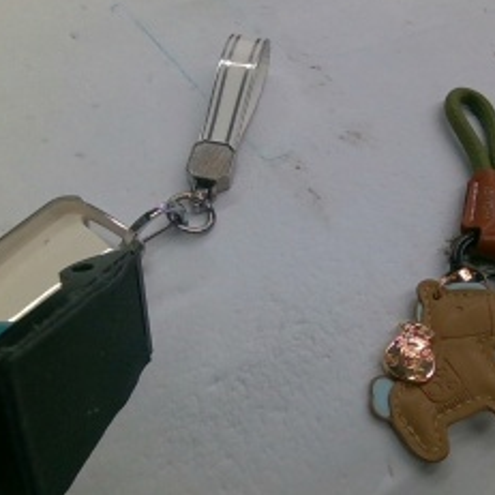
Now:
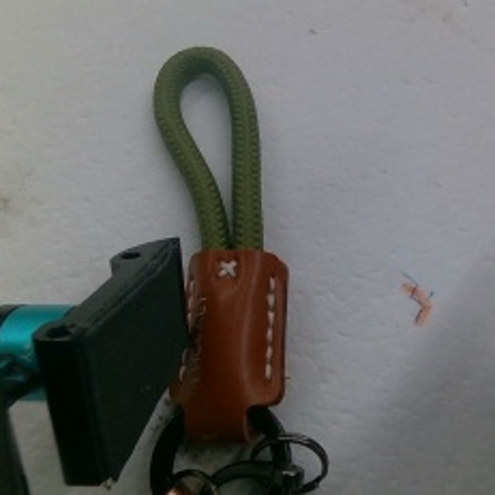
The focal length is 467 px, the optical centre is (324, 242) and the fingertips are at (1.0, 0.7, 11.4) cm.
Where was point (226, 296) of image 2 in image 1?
out of view
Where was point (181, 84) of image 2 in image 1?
[460, 102]
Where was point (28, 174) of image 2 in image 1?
[370, 126]
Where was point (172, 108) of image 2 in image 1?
[458, 109]
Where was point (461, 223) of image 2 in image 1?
out of view
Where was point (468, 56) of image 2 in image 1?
out of view
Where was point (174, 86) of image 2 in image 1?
[457, 101]
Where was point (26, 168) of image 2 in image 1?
[368, 123]
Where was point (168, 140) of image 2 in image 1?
[454, 123]
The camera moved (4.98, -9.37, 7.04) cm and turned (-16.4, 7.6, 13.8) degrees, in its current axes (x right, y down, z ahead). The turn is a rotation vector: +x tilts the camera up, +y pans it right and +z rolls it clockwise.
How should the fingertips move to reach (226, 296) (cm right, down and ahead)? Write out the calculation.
Match in image 1: out of view, so can't triangulate
Depth by eye: about 9.9 cm
Right of the camera = (x - centre x) * depth / focal length = (226 - 324) * 9.9 / 467 = -2.1 cm
Down from the camera = (y - centre y) * depth / focal length = (296 - 242) * 9.9 / 467 = 1.1 cm
From the fingertips = (right, down, depth) - fingertips = (-2.1, 1.1, 9.9) - (1.0, 0.7, 11.4) = (-3.1, 0.4, -1.5) cm
Would the fingertips close on that exact spot? maybe
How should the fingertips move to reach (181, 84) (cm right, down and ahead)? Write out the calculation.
Match in image 1: (460, 102)
Lens distortion: small
With the camera's turn undone = (460, 102) rotated by (16.4, -7.6, -13.8) degrees = (352, -81)
Parallax in x = 352 - 181 = 171 px
Pixels from centre = 352 - 324 = 28 px
Depth = (focal length * move right - pixels from centre * move ahead) / parallax = (467 * 4.98 - 28 * 7.04) / 171 = (2325.66 - 197.12) / 171 = 2128.54 / 171 = 12.4 cm
Right of the camera = (x - centre x) * depth / focal length = (181 - 324) * 12.4 / 467 = -3.8 cm
Down from the camera = (y - centre y) * depth / focal length = (84 - 242) * 12.4 / 467 = -4.2 cm
From the fingertips = (right, down, depth) - fingertips = (-3.8, -4.2, 12.4) - (1.0, 0.7, 11.4) = (-4.8, -4.9, 1.0) cm
Would the fingertips close on that exact spot? no
